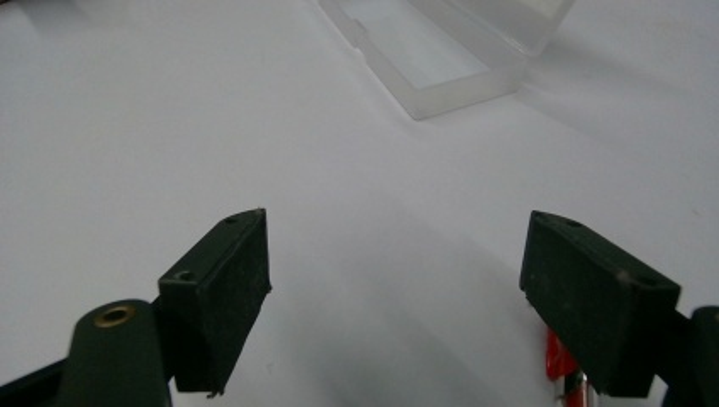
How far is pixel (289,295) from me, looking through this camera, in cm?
Its depth is about 14.0 cm.
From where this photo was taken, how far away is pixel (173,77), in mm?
250 mm from the camera.
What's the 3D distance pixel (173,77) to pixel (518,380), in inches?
10.4 in or so.
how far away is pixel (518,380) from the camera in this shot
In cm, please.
Roughly 11.6 cm from the viewpoint.
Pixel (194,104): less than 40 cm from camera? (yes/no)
yes
